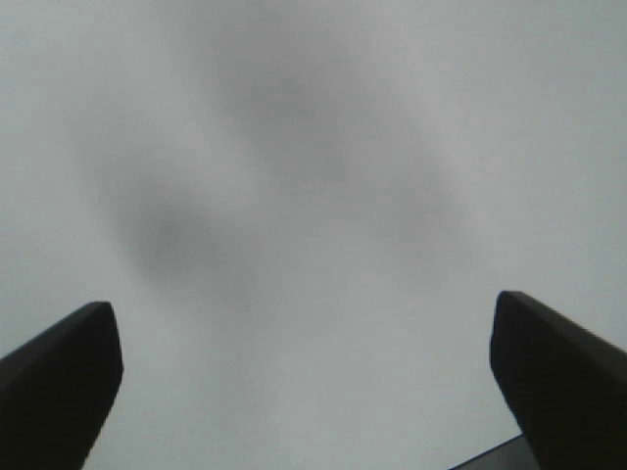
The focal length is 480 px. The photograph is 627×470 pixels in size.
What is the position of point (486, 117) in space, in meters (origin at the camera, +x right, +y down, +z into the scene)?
(0.093, -0.051, 0.258)

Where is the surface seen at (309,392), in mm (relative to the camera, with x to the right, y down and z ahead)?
(-1, 94, 255)

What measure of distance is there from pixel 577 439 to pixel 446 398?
0.188m

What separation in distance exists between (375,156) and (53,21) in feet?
0.543

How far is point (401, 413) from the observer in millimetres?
262

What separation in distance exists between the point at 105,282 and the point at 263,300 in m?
0.077

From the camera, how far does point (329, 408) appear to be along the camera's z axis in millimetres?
257

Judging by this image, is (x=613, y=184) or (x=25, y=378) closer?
(x=25, y=378)

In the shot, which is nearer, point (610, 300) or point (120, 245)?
point (120, 245)

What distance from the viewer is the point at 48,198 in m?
0.231

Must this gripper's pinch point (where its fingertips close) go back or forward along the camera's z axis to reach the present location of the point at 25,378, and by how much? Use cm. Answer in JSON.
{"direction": "back", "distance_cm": 3.7}

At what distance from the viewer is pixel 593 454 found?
8.4 centimetres

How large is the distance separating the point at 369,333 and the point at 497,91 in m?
0.145

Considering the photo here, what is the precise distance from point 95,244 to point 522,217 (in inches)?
8.73

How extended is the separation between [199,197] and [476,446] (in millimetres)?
203

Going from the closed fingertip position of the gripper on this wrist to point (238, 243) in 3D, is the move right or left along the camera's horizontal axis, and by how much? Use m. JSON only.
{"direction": "left", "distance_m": 0.037}

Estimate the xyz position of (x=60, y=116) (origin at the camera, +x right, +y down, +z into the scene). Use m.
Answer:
(-0.118, -0.046, 0.229)

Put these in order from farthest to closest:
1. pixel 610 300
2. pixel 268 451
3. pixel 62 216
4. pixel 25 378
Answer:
pixel 610 300 → pixel 268 451 → pixel 62 216 → pixel 25 378

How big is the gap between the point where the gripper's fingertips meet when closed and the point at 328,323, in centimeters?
13.6

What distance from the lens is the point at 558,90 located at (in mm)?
263

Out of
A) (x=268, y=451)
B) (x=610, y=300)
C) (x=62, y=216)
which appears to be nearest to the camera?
(x=62, y=216)

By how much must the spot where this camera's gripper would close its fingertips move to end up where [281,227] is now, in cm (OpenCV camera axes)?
(-1.5, -2.5, 12.6)

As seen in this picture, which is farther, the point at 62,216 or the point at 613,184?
the point at 613,184

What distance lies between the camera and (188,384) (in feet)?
0.807

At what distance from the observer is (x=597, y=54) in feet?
0.866

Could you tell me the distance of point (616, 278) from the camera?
27.5 centimetres

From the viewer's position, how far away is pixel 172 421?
24.6 centimetres
